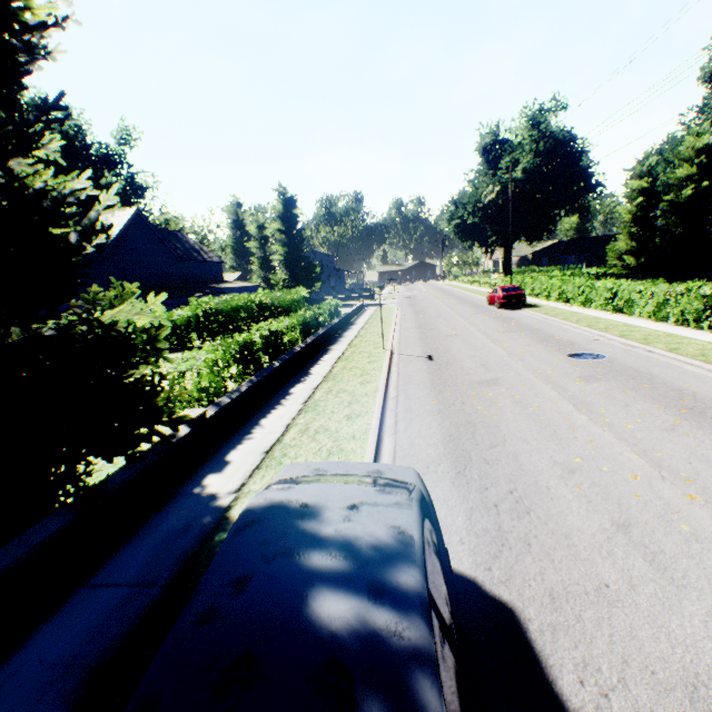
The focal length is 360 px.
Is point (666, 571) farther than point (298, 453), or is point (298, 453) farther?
point (298, 453)

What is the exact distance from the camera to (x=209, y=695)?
153 centimetres

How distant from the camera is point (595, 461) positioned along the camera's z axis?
588 centimetres

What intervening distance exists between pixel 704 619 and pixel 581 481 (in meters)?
2.22

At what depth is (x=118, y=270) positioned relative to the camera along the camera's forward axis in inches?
1210

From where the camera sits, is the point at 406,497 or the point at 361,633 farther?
the point at 406,497

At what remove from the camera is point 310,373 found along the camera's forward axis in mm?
12805

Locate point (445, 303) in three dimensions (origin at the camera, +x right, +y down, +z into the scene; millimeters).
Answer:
(8860, -5228, 35219)

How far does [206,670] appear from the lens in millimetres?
1615

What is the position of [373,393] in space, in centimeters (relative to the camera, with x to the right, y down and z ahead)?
(48, 104, 998)

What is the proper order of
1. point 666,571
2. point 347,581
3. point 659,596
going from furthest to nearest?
point 666,571
point 659,596
point 347,581

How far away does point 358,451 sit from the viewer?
6742 millimetres

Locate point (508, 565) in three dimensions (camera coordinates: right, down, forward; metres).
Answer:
(1.73, 2.37, 4.02)

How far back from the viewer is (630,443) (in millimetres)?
6332

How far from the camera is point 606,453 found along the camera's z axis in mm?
6082

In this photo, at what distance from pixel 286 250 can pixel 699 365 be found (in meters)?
44.6

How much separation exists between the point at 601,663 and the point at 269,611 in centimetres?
301

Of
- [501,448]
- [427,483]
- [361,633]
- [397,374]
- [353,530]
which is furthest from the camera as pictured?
[397,374]

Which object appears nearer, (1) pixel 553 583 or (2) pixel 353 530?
(2) pixel 353 530

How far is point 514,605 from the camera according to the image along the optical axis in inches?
139

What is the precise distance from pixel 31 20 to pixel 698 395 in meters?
13.5

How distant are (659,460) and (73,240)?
984 centimetres

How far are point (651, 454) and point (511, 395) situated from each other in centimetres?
340
